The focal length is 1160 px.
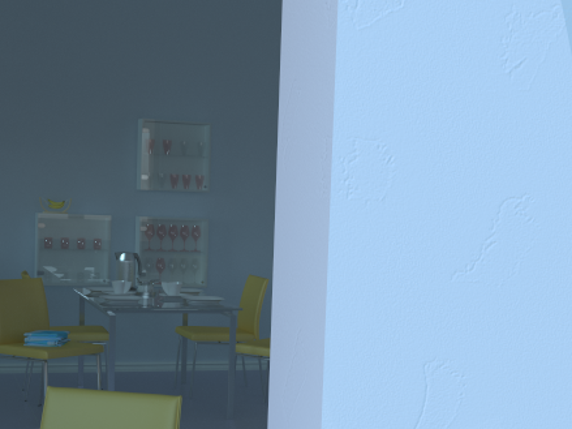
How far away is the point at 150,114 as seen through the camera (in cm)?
763

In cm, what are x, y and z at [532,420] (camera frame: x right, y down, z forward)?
(28, 24, 131)

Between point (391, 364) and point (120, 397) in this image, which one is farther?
point (120, 397)

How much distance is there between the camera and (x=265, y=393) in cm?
658

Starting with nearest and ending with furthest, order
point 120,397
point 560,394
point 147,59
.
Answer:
point 560,394, point 120,397, point 147,59

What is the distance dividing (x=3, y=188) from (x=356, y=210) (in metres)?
6.40

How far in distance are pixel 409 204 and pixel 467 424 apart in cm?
26

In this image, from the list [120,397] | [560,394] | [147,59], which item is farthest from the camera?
[147,59]

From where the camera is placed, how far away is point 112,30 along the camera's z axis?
24.8ft

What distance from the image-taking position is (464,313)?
128 cm

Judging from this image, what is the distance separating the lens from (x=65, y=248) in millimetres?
7326

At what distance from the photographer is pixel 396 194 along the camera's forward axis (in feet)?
4.10

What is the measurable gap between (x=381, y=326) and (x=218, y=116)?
259 inches

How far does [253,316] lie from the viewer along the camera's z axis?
270 inches

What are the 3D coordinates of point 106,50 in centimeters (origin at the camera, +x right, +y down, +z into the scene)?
(-114, -103, 754)

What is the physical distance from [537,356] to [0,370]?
6467mm

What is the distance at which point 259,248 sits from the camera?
787cm

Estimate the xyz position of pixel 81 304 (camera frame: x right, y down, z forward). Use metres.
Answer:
(-1.23, 0.54, 7.01)

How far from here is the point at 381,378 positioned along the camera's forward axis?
125 cm

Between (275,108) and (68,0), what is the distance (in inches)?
58.6

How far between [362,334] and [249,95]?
21.8 feet

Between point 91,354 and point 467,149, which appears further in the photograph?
point 91,354

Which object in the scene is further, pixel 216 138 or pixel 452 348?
pixel 216 138
